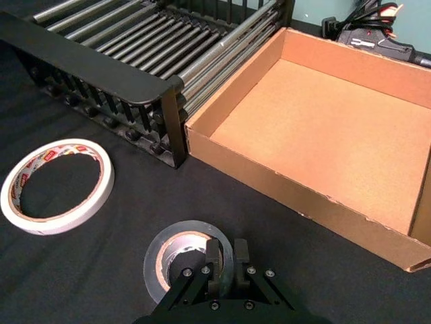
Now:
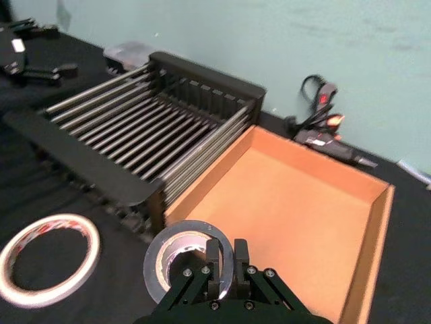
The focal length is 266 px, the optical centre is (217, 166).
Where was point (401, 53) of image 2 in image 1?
out of view
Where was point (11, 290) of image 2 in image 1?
[21, 218]
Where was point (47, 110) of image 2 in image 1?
[35, 17]
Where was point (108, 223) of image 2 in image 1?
[121, 146]
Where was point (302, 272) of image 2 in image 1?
[355, 188]
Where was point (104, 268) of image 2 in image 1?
[120, 194]
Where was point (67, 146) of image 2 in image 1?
[57, 47]
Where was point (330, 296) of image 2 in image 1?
[393, 214]
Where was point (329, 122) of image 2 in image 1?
[383, 13]
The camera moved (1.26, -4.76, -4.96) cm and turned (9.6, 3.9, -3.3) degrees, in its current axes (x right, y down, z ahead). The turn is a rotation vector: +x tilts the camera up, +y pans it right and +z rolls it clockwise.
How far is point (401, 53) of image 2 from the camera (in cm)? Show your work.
Match in image 1: out of view, so can't triangulate
Depth ≈ 34.0 cm
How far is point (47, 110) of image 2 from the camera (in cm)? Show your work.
Match in image 1: (35, 17)
Lens distortion: small
Without the rotation = (35, 17) rotated by (-9.6, -3.9, 3.3) degrees = (31, 56)
Parallax in y = 56 - 110 = -54 px
Pixels from centre = 56 - 166 = -110 px
Depth = (focal length · move down - pixels from centre · move ahead) / parallax = (266 · (-4.76) - (-110) · (-4.96)) / (-54) = (-1266.16 - 545.6) / (-54) = -1811.76 / (-54) = 33.6 cm
